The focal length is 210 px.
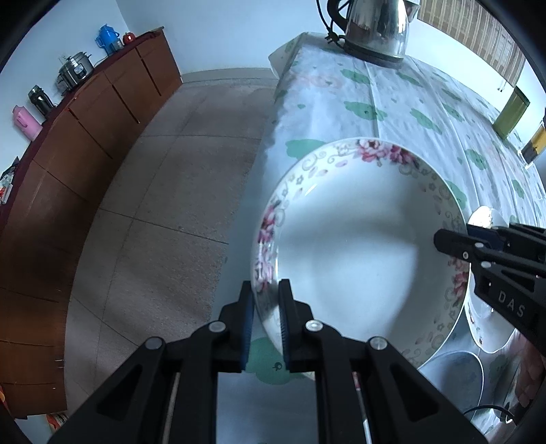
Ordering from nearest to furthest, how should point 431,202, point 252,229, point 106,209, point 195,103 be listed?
point 431,202 → point 252,229 → point 106,209 → point 195,103

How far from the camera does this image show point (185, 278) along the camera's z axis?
1034 millimetres

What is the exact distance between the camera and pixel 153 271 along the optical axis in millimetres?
1055

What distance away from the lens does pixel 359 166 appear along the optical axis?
13.5 cm

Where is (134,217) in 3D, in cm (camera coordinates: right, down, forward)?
(-87.6, -11.1, 118.3)

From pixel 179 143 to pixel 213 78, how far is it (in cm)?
97.0

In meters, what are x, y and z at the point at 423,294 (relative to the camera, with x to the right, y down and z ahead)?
(0.123, 0.048, 0.126)

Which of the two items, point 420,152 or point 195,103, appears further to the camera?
point 195,103

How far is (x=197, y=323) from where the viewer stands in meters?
0.952

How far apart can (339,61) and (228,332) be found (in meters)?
0.494

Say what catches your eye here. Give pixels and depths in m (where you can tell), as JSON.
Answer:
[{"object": "tiled floor", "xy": [164, 212], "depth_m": 1.171}, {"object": "glass", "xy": [536, 143]}, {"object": "brown cabinet", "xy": [68, 154]}, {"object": "green box", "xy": [512, 111]}]

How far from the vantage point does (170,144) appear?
1.369 m

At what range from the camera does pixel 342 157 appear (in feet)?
0.427

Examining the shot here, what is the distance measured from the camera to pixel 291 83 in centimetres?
27.3

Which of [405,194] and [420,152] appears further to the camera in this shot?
[420,152]

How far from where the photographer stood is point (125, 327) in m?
0.953

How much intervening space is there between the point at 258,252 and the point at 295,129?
7.28 inches

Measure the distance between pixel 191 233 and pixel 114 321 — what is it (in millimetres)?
781
